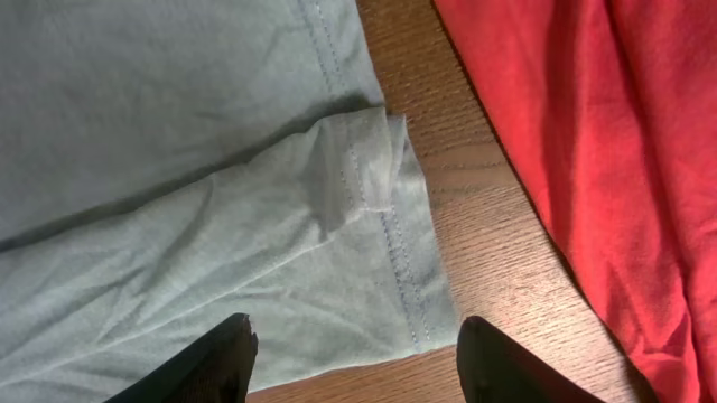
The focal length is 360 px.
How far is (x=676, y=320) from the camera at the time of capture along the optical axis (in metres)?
0.156

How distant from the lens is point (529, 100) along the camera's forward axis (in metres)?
0.148

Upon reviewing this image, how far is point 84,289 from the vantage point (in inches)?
6.32

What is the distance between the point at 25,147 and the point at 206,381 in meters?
0.148

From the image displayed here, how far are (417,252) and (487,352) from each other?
8.6 centimetres

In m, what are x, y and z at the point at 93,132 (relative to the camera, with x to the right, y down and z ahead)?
(-0.109, -0.028, 0.149)

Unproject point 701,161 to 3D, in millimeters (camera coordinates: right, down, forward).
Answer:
(134, -15, 140)

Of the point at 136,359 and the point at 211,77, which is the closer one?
the point at 211,77

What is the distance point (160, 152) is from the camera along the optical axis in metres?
0.152

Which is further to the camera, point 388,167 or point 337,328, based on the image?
point 337,328

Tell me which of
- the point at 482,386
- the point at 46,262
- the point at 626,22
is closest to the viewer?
the point at 482,386

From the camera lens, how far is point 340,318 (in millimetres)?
167

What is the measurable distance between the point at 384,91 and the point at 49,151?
142 mm

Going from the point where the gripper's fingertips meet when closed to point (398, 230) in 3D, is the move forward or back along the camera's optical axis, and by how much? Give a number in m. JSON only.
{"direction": "forward", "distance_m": 0.064}

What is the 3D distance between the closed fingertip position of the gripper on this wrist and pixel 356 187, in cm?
6.9

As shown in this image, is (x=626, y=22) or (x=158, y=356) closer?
(x=626, y=22)

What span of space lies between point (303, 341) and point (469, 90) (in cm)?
13.6

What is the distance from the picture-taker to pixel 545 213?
0.160m

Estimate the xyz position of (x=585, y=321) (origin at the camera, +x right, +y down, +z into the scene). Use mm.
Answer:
(112, 59, 176)

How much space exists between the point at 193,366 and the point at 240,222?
0.098 meters

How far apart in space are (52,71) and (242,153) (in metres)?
0.081

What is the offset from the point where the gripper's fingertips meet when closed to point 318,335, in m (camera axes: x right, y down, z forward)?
(-0.017, 0.028, 0.074)

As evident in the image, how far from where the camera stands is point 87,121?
148 millimetres

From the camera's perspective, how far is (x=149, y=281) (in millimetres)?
162

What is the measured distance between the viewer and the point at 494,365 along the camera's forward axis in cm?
7.2

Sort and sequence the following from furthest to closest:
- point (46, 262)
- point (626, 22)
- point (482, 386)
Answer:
1. point (46, 262)
2. point (626, 22)
3. point (482, 386)

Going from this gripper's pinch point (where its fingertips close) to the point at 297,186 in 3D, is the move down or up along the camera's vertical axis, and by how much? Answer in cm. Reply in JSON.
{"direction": "up", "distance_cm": 4.1}
